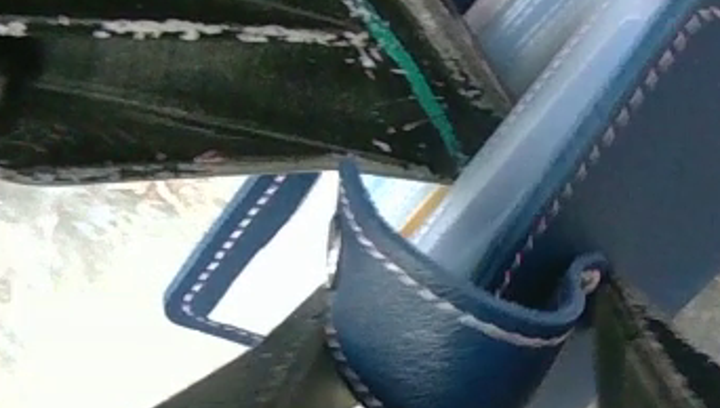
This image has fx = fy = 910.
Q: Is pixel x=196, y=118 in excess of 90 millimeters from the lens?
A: yes
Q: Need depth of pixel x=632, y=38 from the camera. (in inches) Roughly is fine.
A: About 5 inches from the camera.
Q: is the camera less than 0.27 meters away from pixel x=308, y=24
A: yes
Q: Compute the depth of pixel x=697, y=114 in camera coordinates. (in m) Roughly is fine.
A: About 0.12 meters from the camera.
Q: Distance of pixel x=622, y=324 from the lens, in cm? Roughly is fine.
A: That's 12 centimeters.
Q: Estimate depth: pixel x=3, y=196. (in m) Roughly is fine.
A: It's 0.30 meters away.
